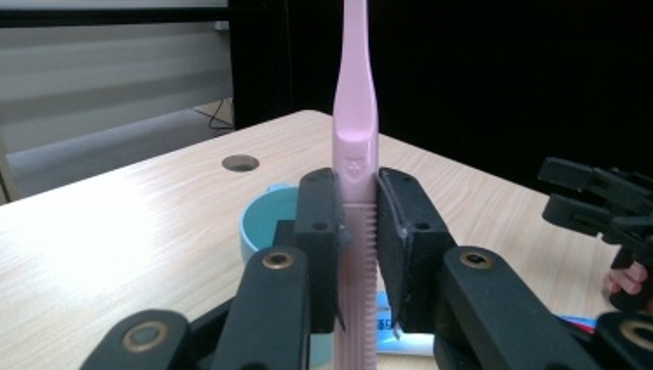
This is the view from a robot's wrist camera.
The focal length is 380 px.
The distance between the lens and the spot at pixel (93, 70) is 1.26 m.
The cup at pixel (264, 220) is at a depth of 0.26 m.
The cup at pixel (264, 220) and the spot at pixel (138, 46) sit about 1.38 m from each other.
